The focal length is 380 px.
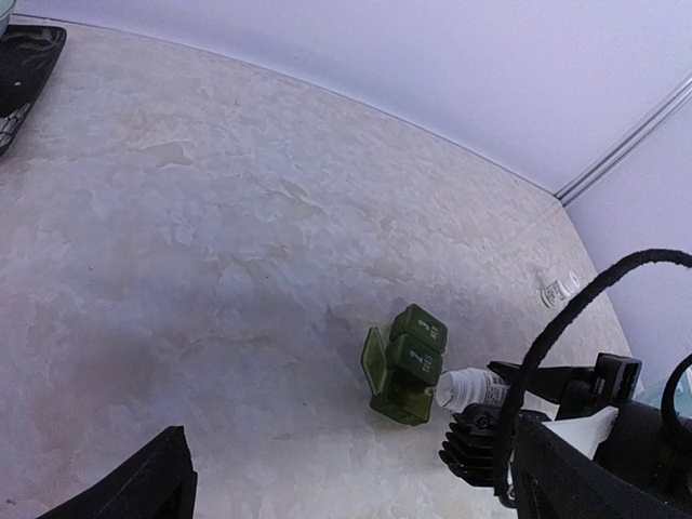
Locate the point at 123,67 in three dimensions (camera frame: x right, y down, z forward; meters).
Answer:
(-0.223, -0.192, 0.303)

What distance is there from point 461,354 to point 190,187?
10.53 inches

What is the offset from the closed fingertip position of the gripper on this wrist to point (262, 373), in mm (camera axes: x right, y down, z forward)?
(-53, 19, 130)

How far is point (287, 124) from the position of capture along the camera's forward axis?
1.247 ft

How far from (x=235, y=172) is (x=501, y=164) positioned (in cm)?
57.5

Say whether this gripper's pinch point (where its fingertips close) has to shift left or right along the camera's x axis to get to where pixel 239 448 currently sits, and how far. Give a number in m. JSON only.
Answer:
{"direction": "left", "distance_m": 0.062}

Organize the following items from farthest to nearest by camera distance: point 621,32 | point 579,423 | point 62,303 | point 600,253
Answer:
point 600,253 > point 621,32 > point 62,303 > point 579,423

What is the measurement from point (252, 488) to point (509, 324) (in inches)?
12.53

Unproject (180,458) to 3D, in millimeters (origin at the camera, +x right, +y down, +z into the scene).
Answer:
(-46, 55, 89)

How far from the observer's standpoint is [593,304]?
57.0cm

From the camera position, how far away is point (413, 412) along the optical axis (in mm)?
243

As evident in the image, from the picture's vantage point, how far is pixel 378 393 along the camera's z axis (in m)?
0.236

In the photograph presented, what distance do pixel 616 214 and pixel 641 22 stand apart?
431mm

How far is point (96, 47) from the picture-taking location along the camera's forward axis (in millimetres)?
297

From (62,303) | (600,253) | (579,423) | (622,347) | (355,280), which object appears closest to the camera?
(579,423)

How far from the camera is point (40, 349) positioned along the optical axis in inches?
6.19

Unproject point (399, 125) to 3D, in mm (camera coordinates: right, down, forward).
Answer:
(74, -189, 514)

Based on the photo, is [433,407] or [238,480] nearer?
[238,480]

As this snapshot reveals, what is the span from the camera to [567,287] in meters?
0.444

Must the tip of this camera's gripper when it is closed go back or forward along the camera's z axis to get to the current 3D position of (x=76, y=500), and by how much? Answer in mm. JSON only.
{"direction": "back", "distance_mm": 42}

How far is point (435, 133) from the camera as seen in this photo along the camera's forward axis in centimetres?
61.1

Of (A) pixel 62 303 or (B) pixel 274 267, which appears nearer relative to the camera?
(A) pixel 62 303

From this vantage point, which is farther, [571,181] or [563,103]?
[571,181]

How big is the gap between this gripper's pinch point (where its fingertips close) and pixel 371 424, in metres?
0.161

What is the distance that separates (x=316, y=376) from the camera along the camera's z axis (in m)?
0.243

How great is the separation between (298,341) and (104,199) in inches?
6.65

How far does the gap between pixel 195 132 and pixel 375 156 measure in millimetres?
211
